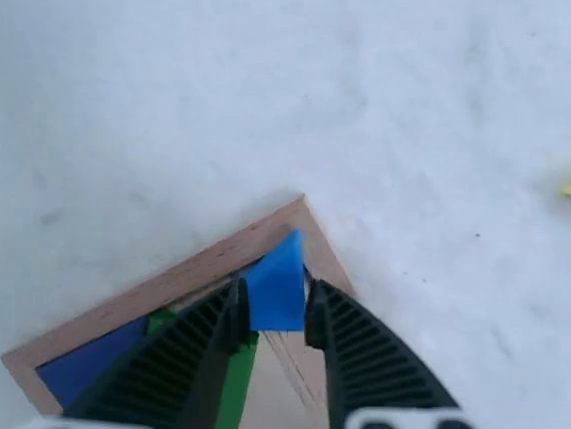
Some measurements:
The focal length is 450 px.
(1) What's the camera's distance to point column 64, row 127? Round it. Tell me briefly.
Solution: Roughly 14 centimetres.
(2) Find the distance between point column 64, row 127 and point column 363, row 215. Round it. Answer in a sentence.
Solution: My estimate is 9 centimetres.
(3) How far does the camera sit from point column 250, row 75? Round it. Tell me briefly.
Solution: Approximately 13 centimetres.
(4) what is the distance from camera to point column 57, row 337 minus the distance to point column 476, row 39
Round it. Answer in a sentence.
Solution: That's about 4 centimetres.
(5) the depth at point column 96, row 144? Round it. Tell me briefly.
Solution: Around 14 centimetres.
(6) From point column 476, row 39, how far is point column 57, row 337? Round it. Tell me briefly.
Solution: Best guess: 16 centimetres.
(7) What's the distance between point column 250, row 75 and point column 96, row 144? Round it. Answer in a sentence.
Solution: It comes to 5 centimetres.
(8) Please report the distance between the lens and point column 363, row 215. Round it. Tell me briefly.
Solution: Somewhere near 13 centimetres.
